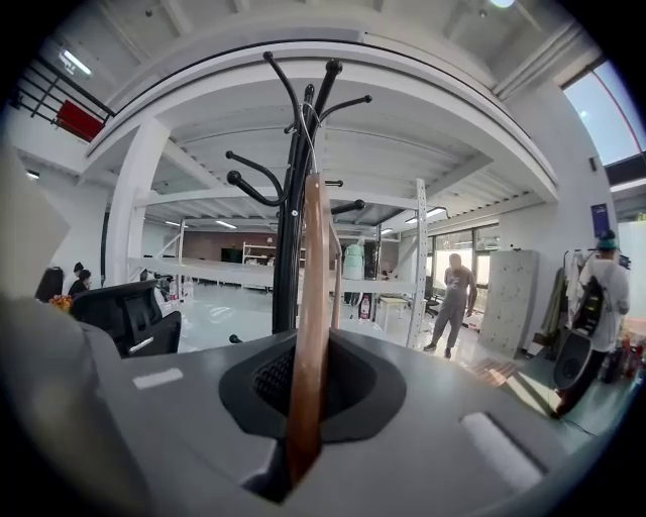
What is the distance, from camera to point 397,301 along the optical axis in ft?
9.226

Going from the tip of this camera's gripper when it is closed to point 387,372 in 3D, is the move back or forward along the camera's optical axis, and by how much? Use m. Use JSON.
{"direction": "back", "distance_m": 0.045}

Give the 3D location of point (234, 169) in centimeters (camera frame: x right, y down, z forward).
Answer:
(-141.0, -135.6, 208.1)

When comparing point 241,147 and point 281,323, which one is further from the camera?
point 241,147

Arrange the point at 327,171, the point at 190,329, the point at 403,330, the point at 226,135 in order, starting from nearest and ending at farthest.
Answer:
1. the point at 190,329
2. the point at 226,135
3. the point at 327,171
4. the point at 403,330

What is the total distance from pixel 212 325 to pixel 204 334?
137mm

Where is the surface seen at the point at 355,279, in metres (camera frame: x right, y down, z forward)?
(0.159, 0.123, 0.705)

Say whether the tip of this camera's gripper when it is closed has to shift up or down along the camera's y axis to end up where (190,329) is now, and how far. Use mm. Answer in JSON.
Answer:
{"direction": "down", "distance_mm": 450}

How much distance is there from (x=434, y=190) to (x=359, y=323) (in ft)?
7.864

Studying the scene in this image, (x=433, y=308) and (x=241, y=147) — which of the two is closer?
(x=241, y=147)

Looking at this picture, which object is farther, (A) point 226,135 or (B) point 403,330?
(B) point 403,330

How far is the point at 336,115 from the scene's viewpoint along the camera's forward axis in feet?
3.818

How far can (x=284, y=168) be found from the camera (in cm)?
212.5

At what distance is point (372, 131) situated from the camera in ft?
4.325

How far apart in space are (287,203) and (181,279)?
1450 mm

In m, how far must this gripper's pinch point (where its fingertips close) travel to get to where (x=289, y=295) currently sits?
0.187

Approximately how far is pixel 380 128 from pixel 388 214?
1.079 metres

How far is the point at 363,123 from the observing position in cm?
122.6

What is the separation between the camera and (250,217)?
4.075ft

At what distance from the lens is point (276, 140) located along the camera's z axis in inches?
59.94

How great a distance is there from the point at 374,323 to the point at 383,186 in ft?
7.588

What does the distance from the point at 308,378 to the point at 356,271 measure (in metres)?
0.662

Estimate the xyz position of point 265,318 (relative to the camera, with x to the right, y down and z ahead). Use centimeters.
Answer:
(-46.8, 54.4, 117.2)

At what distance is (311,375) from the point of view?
70mm

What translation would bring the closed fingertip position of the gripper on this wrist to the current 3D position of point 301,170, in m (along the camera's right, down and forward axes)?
(-0.034, -0.214, 0.167)

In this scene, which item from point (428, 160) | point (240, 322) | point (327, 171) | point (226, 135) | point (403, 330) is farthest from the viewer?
point (403, 330)

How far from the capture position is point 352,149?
5.417 ft
